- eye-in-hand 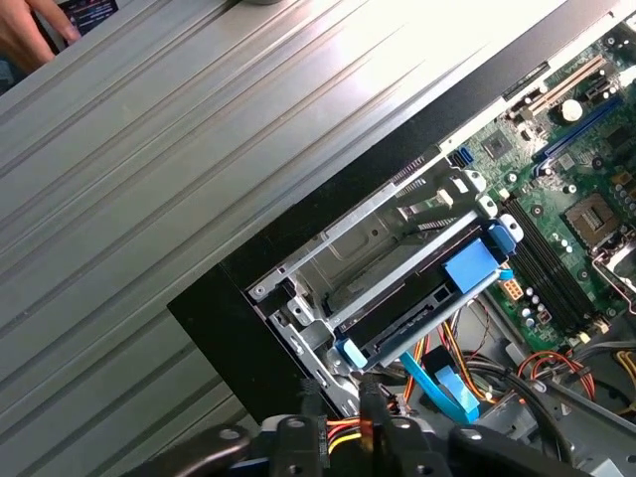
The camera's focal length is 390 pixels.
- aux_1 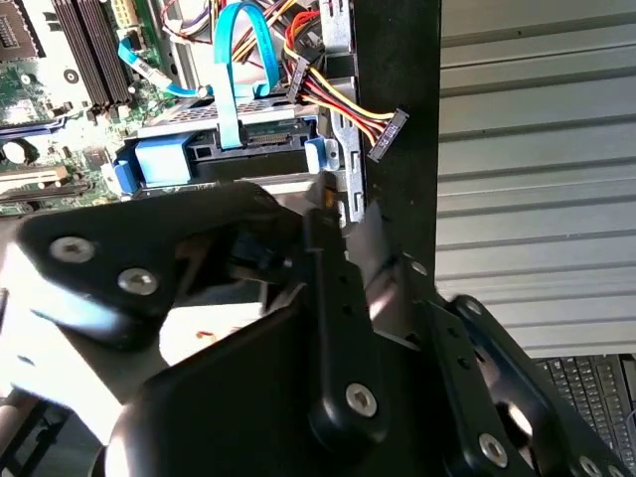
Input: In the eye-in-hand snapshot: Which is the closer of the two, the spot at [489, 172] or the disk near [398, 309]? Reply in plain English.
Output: In the depth comparison of the spot at [489, 172] and the disk near [398, 309], the closer one is the disk near [398, 309].
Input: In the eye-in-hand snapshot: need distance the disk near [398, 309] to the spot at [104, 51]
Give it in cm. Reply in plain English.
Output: The distance of the disk near [398, 309] from the spot at [104, 51] is about 36.2 centimeters.
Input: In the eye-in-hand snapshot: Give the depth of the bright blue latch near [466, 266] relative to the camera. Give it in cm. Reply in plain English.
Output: The depth of the bright blue latch near [466, 266] is 22.0 centimeters.
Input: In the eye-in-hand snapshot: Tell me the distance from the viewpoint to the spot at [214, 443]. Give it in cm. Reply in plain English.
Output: In camera coordinates, the spot at [214, 443] has a depth of 9.4 centimeters.
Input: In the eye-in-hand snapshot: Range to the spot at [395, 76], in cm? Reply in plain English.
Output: The spot at [395, 76] sits 38.0 centimeters from the camera.
